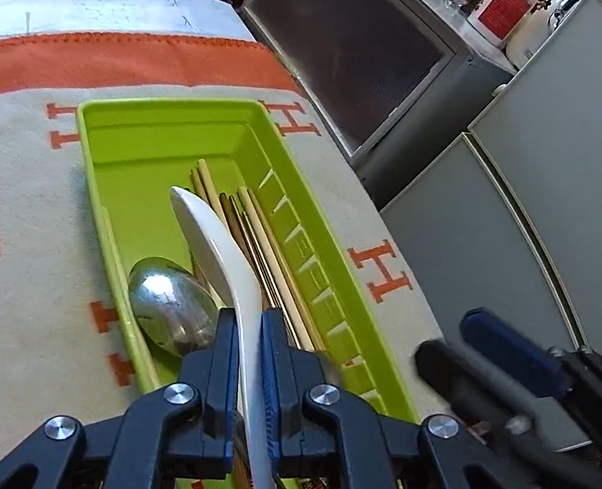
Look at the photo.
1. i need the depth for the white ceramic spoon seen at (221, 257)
Roughly 123 millimetres
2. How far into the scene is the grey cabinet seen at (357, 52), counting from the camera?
Roughly 652 millimetres
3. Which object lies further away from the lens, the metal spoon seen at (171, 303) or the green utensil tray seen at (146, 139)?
The green utensil tray
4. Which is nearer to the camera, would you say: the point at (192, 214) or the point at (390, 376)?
The point at (192, 214)
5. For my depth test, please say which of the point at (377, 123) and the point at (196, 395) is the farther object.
The point at (377, 123)
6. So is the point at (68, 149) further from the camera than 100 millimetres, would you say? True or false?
True
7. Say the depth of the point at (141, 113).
Roughly 194 millimetres
